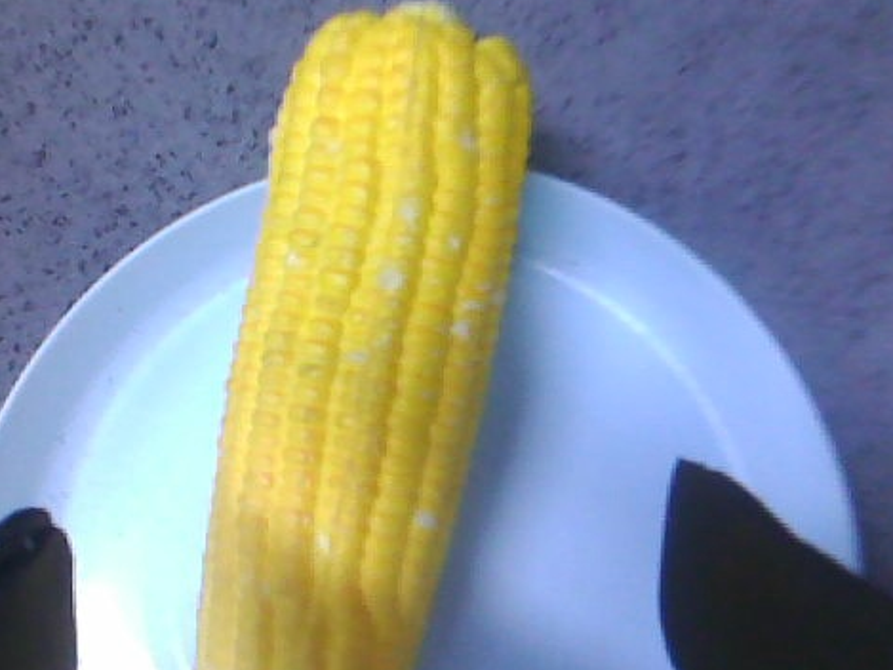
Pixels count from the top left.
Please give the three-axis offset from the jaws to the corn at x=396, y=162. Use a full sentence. To land the fingertips on the corn, translate the gripper 0.4 cm right, 3.7 cm up and 6.9 cm forward.
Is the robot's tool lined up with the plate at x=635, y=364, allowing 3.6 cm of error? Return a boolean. false
